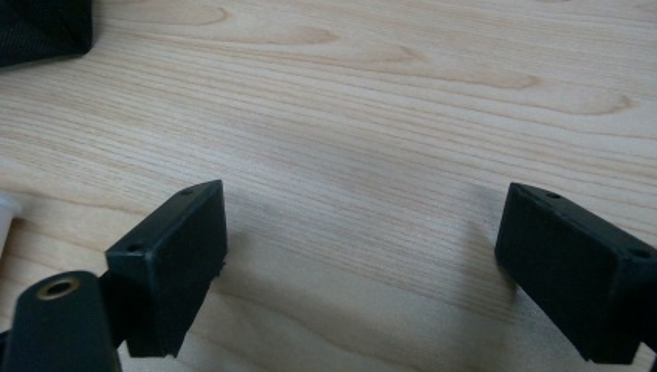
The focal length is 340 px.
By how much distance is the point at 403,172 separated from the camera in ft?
0.369

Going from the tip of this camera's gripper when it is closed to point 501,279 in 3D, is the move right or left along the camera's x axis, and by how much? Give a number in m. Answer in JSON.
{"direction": "right", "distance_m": 0.041}

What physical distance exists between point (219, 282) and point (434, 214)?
0.223 ft

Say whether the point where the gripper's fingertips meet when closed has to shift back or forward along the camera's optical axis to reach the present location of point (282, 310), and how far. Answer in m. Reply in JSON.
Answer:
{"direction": "back", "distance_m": 0.020}

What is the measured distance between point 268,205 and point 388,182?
0.129 ft

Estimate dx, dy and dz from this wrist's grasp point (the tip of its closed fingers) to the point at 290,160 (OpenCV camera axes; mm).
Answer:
(-22, -15, 3)

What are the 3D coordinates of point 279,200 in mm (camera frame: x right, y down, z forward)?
(-15, 5, 108)

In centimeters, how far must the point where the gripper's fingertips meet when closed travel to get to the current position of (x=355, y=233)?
1.2

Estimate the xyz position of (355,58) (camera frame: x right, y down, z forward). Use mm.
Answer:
(11, -52, 137)

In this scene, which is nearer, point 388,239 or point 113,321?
point 113,321

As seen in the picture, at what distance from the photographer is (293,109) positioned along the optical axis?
0.125m

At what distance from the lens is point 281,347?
0.290ft

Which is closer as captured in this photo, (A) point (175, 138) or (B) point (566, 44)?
(A) point (175, 138)

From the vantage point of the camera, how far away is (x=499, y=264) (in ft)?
0.321

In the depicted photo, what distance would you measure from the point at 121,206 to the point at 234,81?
61 mm

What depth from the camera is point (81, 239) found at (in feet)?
0.336

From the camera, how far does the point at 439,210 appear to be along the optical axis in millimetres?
106

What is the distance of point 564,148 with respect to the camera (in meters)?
0.117

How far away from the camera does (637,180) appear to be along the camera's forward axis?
0.363 ft

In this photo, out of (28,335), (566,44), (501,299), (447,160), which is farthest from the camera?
(566,44)

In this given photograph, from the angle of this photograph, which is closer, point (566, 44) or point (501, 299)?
point (501, 299)

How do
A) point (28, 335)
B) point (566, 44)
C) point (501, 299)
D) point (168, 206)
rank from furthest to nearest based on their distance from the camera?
1. point (566, 44)
2. point (501, 299)
3. point (168, 206)
4. point (28, 335)

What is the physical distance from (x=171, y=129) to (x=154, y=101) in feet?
0.053

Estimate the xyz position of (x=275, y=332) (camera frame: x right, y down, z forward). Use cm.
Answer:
(-1.4, 3.9, 9.0)

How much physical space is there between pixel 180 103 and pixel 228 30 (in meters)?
0.043

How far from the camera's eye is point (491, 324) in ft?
0.298

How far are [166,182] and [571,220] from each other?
111mm
